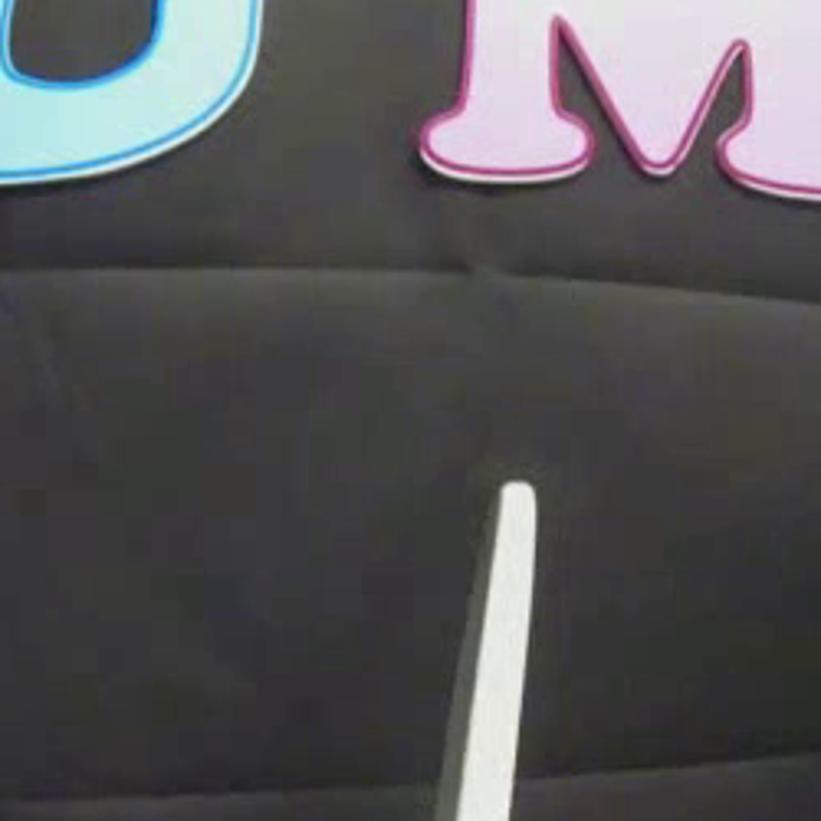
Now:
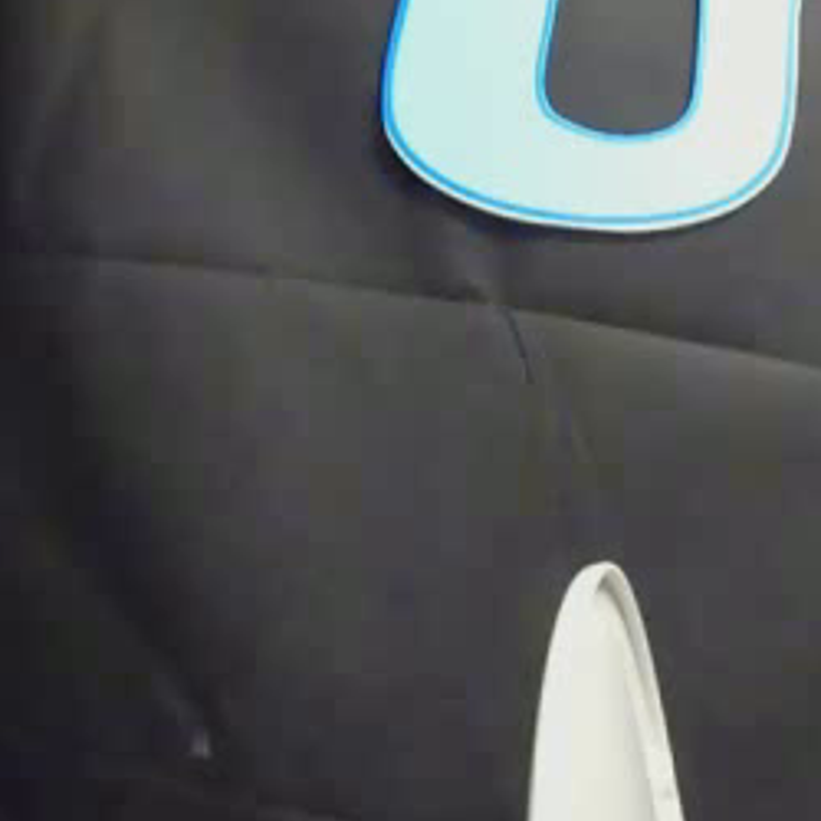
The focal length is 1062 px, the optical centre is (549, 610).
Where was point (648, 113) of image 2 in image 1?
[113, 53]
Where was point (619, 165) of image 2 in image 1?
[85, 110]
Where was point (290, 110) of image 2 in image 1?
out of view
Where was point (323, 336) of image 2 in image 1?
out of view
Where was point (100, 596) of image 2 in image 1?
out of view
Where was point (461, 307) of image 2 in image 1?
out of view
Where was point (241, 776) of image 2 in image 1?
out of view
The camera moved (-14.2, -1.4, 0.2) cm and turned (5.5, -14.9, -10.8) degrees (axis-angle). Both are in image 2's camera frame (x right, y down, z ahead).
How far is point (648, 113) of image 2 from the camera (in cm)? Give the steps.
Match in image 1: (113, 53)
Lens distortion: too large to triangulate
Depth by eye ≈ 74.8 cm
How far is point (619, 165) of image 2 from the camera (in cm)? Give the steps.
Match in image 1: (85, 110)
Lens distortion: too large to triangulate
Depth by eye ≈ 74.6 cm
